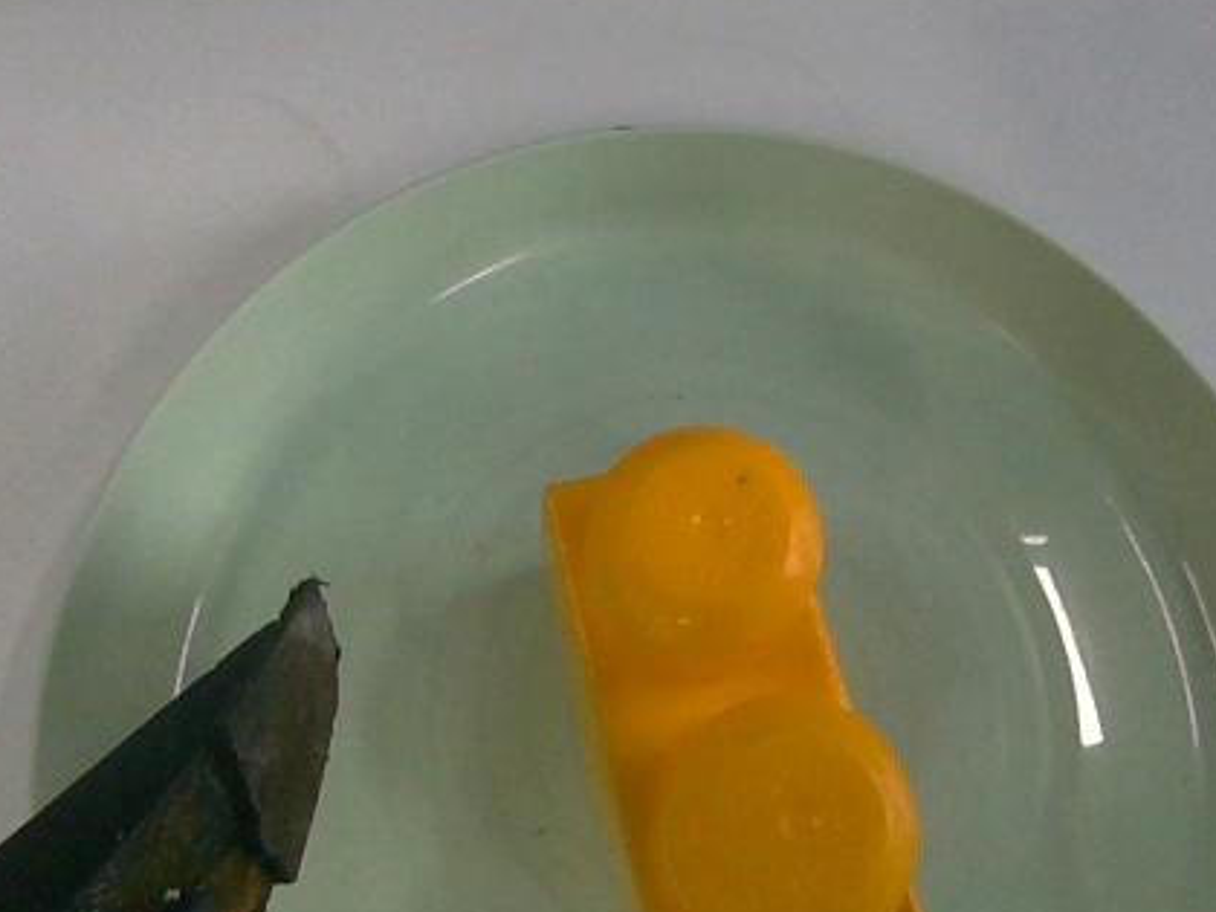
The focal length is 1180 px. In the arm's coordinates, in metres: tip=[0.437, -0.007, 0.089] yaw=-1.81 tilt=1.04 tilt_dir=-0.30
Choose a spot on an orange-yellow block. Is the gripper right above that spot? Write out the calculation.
Orange-yellow block: at (733, 710)
Spot straight below the gripper: (770, 730)
Gap right in the image ≈ -0.003 m
Gap up in the image ≈ 0.003 m
Image right, in the arm's axes = (cos(yaw), sin(yaw)) = (cos(-1.81), sin(-1.81)) = (-0.237, -0.972)
Image up, in the arm's axes = (-sin(yaw), cos(yaw)) = (0.972, -0.237)
Move = gap right × image right + gap up × image up = -0.003 × (-0.237, -0.972) + 0.003 × (0.972, -0.237) = (0.004, 0.002) m
Goal = tip + move = (0.437, -0.007) + (0.004, 0.002) = (0.441, -0.005) m
Distance to move = √(0.004² + 0.002²) = 0.004 m
Lined up (within 0.02 m)? 0.004 < 0.02, so yes
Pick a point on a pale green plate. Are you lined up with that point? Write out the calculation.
Pale green plate: at (386, 435)
Spot straight below the gripper: (770, 730)
Gap right in the image ≈ -0.051 m
Gap up in the image ≈ 0.058 m
Image right, in the arm's axes = (cos(yaw), sin(yaw)) = (cos(-1.81), sin(-1.81)) = (-0.237, -0.972)
Image up, in the arm's axes = (-sin(yaw), cos(yaw)) = (0.972, -0.237)
Move = gap right × image right + gap up × image up = -0.051 × (-0.237, -0.972) + 0.058 × (0.972, -0.237) = (0.068, 0.036) m
Goal = tip + move = (0.437, -0.007) + (0.068, 0.036) = (0.505, 0.029) m
Distance to move = √(0.068² + 0.036²) = 0.077 m
Lined up (within 0.02 m)? 0.077 ≥ 0.02, so no
